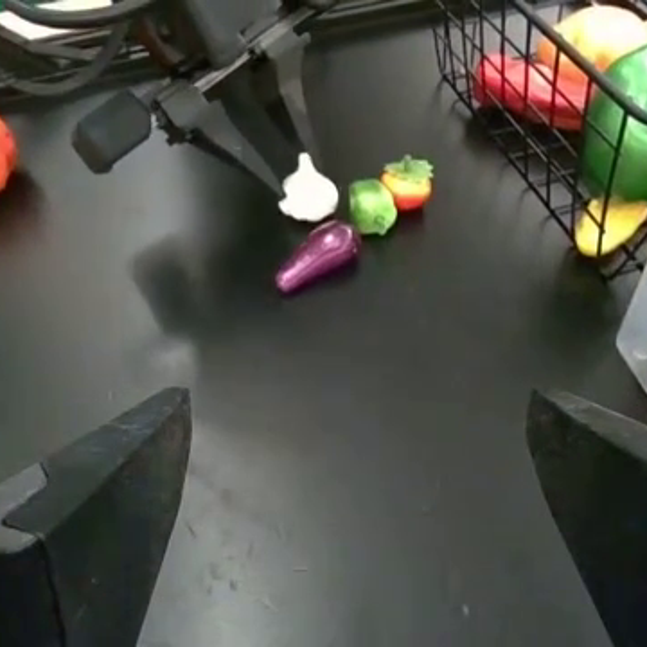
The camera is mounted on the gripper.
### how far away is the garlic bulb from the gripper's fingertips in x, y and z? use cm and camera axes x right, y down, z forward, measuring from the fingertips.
(-1.8, -9.1, 26.0)

